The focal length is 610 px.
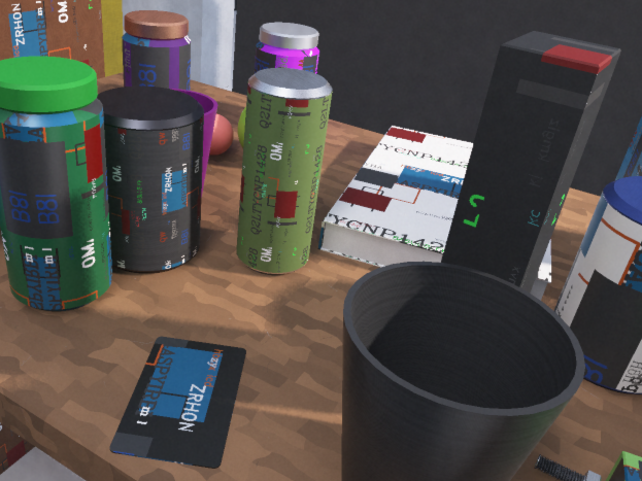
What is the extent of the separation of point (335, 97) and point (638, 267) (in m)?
0.697

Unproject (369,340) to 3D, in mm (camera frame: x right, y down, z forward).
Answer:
(22, 45, 280)

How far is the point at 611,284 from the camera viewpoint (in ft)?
1.139

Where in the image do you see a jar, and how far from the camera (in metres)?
(49, 179), 0.315 metres

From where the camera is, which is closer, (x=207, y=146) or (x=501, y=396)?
(x=501, y=396)

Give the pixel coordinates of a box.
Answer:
[527, 152]

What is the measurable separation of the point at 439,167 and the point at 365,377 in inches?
14.83

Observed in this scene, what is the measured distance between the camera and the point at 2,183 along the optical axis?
318 mm

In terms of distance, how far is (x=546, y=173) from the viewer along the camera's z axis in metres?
0.258

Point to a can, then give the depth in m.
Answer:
(153,176), 0.371 m

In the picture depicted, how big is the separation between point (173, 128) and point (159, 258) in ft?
0.300

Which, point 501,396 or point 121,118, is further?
point 121,118

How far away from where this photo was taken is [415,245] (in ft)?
1.446

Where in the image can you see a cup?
[451, 358]

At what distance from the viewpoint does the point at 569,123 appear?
0.808 feet

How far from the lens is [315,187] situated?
408mm

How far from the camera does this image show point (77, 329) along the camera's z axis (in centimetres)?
35.4

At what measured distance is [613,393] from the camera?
372 millimetres

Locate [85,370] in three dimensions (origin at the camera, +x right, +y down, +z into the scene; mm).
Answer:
(-129, 71, 327)

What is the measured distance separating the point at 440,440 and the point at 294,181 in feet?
0.697

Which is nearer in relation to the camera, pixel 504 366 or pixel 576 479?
pixel 504 366
